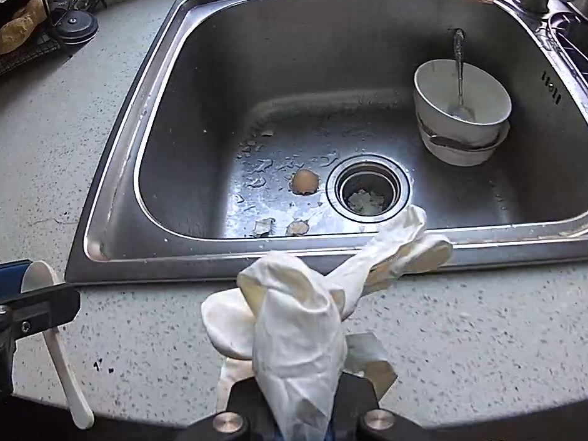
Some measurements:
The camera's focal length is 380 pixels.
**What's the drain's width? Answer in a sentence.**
My estimate is 0.104 metres.

